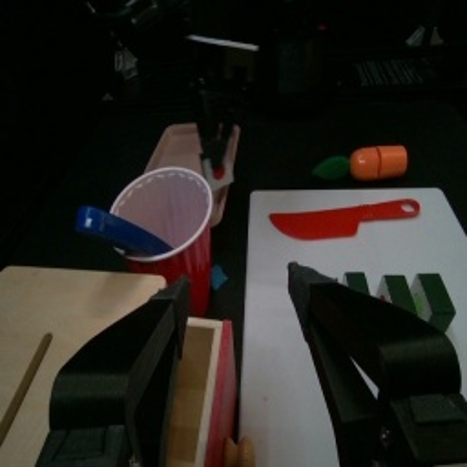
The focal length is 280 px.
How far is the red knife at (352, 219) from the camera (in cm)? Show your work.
True span ≈ 17.2 cm
Edge pixels: (277, 228), (419, 212)
Span in pixels = sqrt((419 - 277)^2 + (228 - 212)^2) = 143 px
Depth = focal length * true span / span in pixels = 280 * 17.2 / 143 = 33.7 cm
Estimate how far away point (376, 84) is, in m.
0.536
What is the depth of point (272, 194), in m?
0.389
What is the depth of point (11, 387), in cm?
16.6
